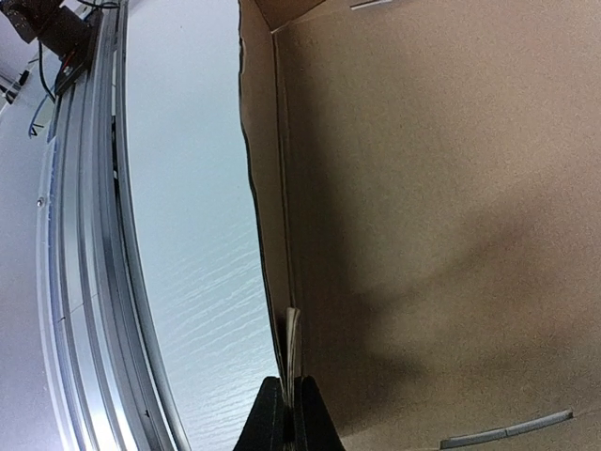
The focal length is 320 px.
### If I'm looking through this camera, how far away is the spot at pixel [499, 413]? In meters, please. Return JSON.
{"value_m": 0.095}

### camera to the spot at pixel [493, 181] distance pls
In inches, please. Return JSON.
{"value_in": 4.8}

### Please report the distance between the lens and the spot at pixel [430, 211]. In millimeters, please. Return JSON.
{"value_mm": 131}

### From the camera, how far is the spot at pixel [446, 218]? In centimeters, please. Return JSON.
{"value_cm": 12.7}

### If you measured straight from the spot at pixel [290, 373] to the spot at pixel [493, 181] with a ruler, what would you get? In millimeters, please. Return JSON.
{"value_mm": 114}

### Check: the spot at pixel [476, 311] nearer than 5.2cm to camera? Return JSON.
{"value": false}

